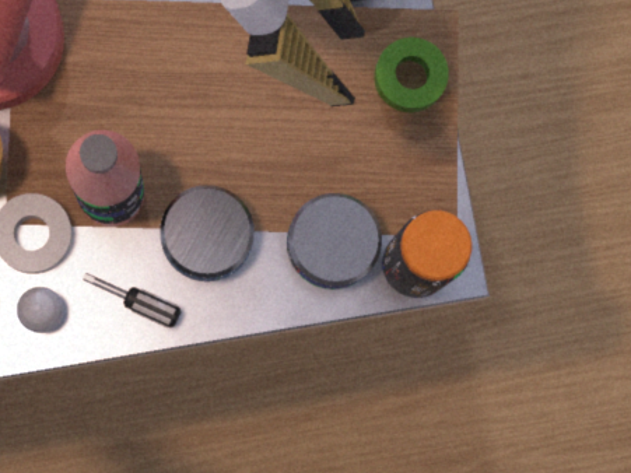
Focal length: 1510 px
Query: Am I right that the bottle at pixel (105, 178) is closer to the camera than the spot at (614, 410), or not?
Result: yes
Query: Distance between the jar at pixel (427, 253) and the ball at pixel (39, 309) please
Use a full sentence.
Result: The estimated distance from the ball at pixel (39, 309) to the jar at pixel (427, 253) is 0.35 metres.
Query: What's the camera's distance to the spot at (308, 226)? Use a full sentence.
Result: The spot at (308, 226) sits 1.36 metres from the camera.
